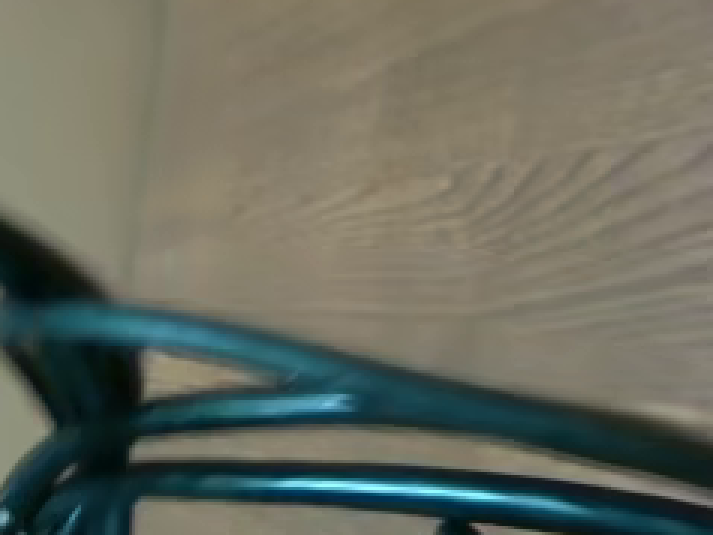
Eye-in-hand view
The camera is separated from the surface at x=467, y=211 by 572 mm.
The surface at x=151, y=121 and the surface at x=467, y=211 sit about 503 mm from each other.
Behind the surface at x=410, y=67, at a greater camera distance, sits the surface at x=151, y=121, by 344 mm.
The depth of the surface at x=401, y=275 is 613 mm.
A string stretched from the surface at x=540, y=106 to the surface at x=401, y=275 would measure 138 mm.
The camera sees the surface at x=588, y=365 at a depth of 488 mm.
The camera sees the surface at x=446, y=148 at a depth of 595 mm.
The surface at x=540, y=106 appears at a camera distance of 537 mm.
